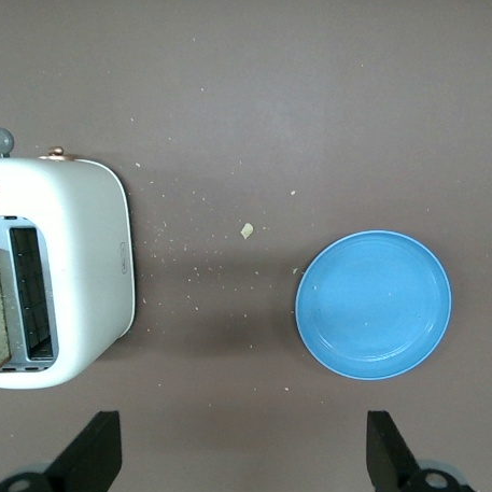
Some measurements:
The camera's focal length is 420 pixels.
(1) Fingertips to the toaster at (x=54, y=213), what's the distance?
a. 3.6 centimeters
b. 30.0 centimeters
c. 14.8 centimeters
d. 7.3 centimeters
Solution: b.
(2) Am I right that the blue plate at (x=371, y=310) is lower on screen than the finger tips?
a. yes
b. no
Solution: b.
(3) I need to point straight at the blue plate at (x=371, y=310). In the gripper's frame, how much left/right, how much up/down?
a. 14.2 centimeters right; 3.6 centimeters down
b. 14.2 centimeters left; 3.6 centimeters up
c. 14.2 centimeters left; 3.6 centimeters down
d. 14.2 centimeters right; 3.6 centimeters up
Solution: a.
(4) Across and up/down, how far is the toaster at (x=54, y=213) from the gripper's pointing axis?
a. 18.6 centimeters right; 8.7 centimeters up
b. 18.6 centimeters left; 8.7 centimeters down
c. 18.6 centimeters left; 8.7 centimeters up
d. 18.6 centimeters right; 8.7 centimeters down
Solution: c.
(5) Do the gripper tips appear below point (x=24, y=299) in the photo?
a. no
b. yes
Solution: b.
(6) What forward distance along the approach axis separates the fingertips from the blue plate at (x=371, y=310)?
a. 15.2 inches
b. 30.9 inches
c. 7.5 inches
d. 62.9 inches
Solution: a.
